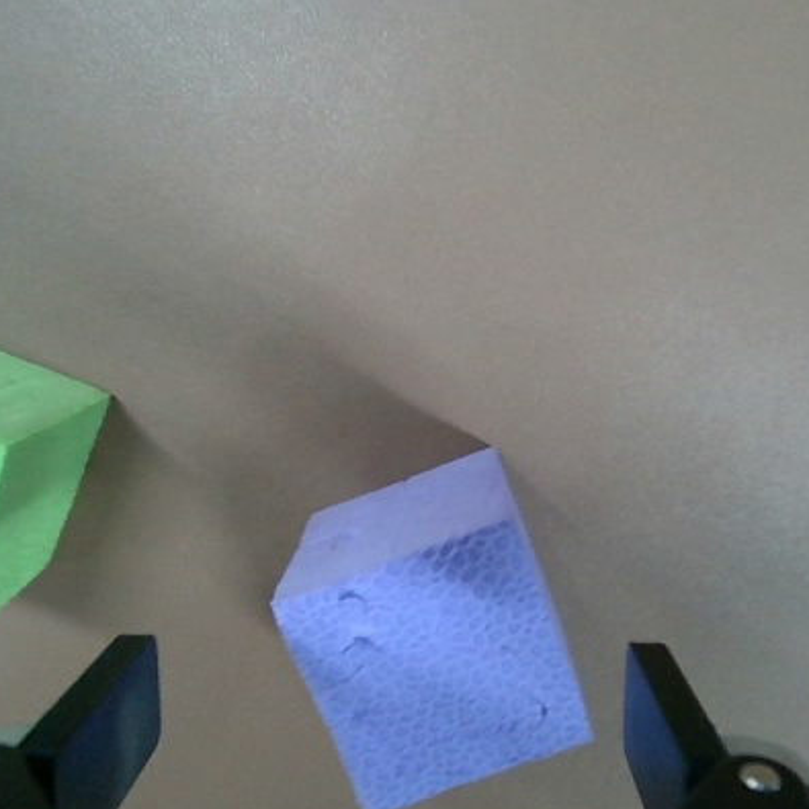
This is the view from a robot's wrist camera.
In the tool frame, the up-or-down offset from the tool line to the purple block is 12mm up.
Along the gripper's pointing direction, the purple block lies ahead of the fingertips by 12mm.
